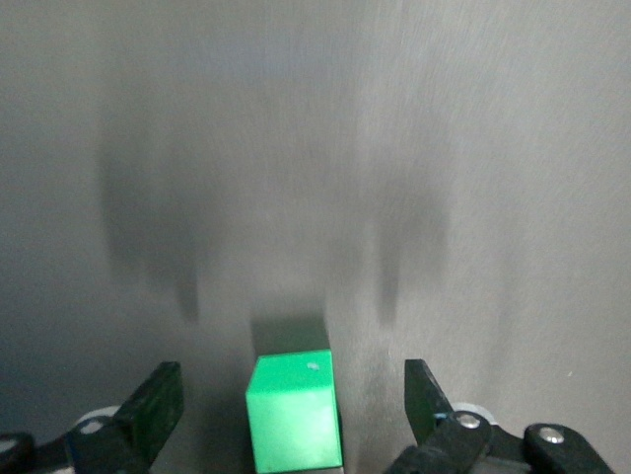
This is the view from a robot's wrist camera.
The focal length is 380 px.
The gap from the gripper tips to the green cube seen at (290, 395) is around 2.1 centimeters.
